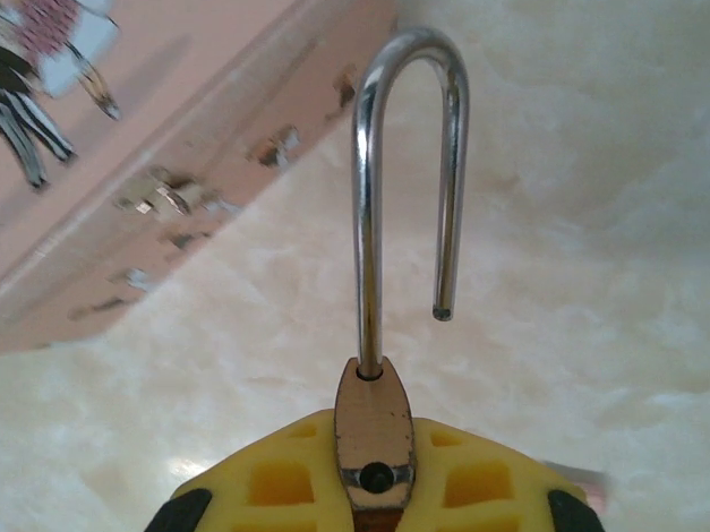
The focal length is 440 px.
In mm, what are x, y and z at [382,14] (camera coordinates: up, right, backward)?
(97, 11, -170)

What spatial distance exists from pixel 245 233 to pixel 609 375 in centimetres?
18.5

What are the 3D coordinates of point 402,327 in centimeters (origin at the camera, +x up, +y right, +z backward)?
(-2.9, 2.3, -21.1)

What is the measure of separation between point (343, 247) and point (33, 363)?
19.5cm

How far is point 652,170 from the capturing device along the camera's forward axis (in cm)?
19.2

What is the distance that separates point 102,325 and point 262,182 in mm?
115

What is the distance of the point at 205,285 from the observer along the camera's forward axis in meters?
0.233

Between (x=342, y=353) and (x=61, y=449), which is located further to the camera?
(x=61, y=449)

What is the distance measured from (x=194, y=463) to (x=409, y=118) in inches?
8.20

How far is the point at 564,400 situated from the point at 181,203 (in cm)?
18.7

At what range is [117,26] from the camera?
0.150 meters

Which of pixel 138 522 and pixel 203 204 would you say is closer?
pixel 203 204

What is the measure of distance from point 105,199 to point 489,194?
0.158 m

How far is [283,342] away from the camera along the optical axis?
0.733 ft

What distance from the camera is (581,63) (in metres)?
0.200

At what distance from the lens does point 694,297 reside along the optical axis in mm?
186

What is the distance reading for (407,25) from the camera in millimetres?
216

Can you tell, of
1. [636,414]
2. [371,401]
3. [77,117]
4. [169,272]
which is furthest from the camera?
[169,272]

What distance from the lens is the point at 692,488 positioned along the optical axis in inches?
7.23

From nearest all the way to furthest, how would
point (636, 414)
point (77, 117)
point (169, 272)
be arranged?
point (77, 117) < point (636, 414) < point (169, 272)

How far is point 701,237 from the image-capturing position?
0.612ft

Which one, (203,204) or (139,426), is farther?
(139,426)

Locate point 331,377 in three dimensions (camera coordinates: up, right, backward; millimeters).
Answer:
(-55, -12, -218)
